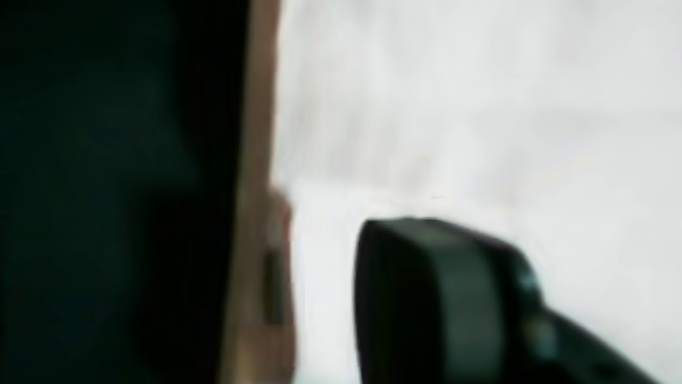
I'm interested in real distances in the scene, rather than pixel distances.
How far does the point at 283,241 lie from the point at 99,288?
0.169 feet

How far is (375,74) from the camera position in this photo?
0.19 meters

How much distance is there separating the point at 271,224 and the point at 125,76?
0.174ft

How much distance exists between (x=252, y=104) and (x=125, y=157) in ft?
0.12

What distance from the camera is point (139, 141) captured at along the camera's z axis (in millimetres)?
184

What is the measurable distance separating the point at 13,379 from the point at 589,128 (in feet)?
0.55

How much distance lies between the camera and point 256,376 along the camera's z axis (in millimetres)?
189

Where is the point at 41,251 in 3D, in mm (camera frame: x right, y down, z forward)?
(-79, 15, 179)

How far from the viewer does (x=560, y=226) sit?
0.678 feet

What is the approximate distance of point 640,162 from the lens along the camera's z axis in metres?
0.21

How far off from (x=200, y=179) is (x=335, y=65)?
44 mm

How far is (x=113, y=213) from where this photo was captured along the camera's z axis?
184mm

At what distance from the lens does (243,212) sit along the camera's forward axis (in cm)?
18.7

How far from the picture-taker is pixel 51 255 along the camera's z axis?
0.592ft

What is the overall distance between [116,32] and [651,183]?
0.484 feet

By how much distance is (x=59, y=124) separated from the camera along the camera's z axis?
17.8cm

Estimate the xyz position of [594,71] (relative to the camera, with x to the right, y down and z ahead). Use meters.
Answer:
(0.063, -0.030, 0.208)

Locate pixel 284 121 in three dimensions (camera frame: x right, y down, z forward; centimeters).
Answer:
(-1.5, -1.7, 18.5)
